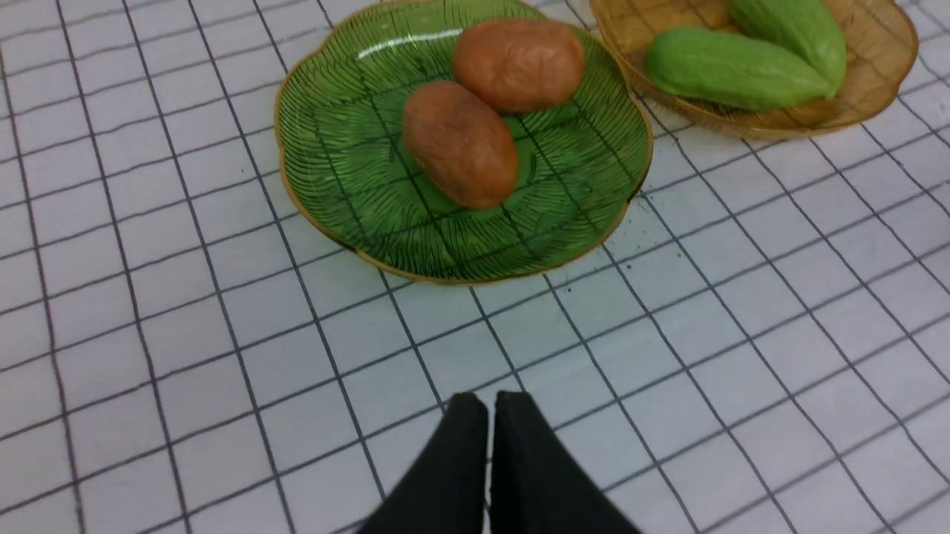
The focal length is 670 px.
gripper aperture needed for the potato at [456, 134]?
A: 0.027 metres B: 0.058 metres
B
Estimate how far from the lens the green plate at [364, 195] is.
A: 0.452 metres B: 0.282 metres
A
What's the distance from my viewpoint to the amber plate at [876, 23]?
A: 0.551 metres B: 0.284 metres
A
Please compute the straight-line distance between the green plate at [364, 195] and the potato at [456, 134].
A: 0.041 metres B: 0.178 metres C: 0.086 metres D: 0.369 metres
C
